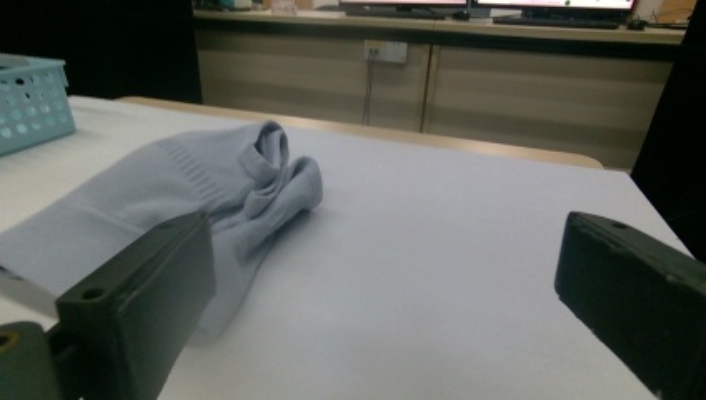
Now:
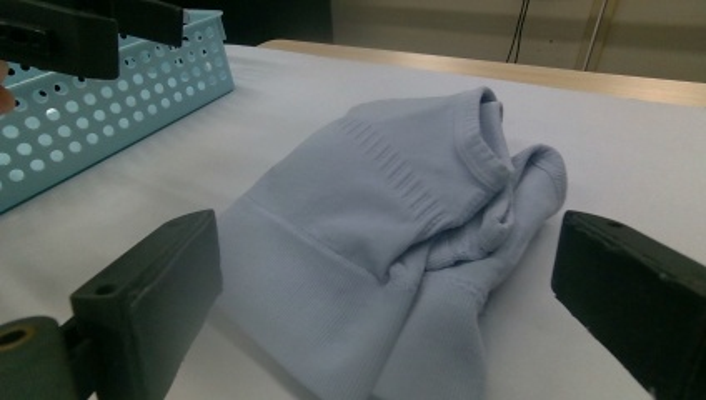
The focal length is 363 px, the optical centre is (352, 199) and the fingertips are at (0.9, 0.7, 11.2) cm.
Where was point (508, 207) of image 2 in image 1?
[272, 191]
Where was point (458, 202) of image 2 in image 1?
[236, 188]
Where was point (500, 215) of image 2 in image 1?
[259, 192]
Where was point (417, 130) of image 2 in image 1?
[214, 146]
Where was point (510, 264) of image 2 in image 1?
[268, 225]
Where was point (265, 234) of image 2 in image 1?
[77, 221]
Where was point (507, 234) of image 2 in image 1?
[264, 204]
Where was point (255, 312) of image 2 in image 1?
[58, 275]
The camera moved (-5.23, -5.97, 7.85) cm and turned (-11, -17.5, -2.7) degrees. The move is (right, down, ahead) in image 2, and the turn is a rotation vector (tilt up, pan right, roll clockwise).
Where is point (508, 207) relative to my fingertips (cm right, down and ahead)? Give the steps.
Match in image 1: (272, 191)
Lens distortion: small
Without the rotation = (272, 191) rotated by (11, 17.5, 2.7) degrees = (386, 119)
Parallax in x = 386 − 508 = -122 px
Pixels from centre = 386 − 352 = 34 px
Depth = (focal length × move right − pixels from centre × move ahead) ÷ parallax = (363 × (-5.23) − 34 × 7.85) ÷ (-122) = (-1898.49 − 266.9) ÷ (-122) = -2165.39 ÷ (-122) = 17.7 cm
Right of the camera = (x − centre x) × depth ÷ focal length = (508 − 352) × 17.7 ÷ 363 = 7.6 cm
Down from the camera = (y − centre y) × depth ÷ focal length = (207 − 199) × 17.7 ÷ 363 = 0.4 cm
From the fingertips = (right, down, depth) − fingertips = (7.6, 0.4, 17.7) − (0.9, 0.7, 11.2) = (6.7, -0.3, 6.5) cm
Between the fingers? no
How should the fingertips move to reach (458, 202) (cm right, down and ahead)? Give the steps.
Match in image 1: (236, 188)
Lens distortion: small
Without the rotation = (236, 188) rotated by (11, 17.5, 2.7) degrees = (352, 116)
Parallax in x = 352 − 458 = -106 px
Pixels from centre = 352 − 352 = 0 px
Depth = (focal length × move right − pixels from centre × move ahead) ÷ parallax = (363 × (-5.23) − 0 × 7.85) ÷ (-106) = (-1898.49 − 0) ÷ (-106) = -1898.49 ÷ (-106) = 17.9 cm
Right of the camera = (x − centre x) × depth ÷ focal length = (458 − 352) × 17.9 ÷ 363 = 5.2 cm
Down from the camera = (y − centre y) × depth ÷ focal length = (202 − 199) × 17.9 ÷ 363 = 0.1 cm
From the fingertips = (right, down, depth) − fingertips = (5.2, 0.1, 17.9) − (0.9, 0.7, 11.2) = (4.3, -0.6, 6.7) cm
Between the fingers? no
